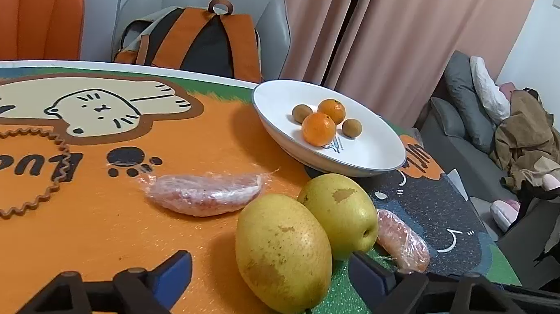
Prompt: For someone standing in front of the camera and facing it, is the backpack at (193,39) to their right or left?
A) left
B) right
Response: B

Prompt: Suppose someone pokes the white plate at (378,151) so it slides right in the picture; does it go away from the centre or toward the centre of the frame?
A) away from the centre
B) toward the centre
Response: A

